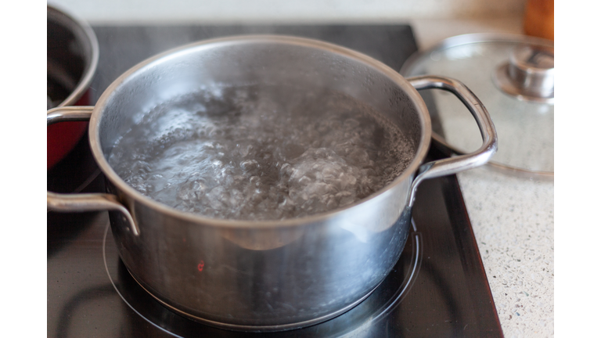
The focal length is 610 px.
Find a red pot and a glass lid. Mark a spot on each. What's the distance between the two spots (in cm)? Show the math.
Red pot: at (68, 76), depth ≈ 58.8 cm
Glass lid: at (501, 95), depth ≈ 59.6 cm
Gap across the image ≈ 41.7 cm
Depth gap = 59.6 − 58.8 = 0.8 cm
Straight-line distance = √(gap across the image² + depth gap²) = √(41.7² + 0.8²) = 41.7 cm
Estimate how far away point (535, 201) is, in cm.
51.4
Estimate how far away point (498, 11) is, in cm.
73.0
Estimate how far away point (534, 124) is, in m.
0.566
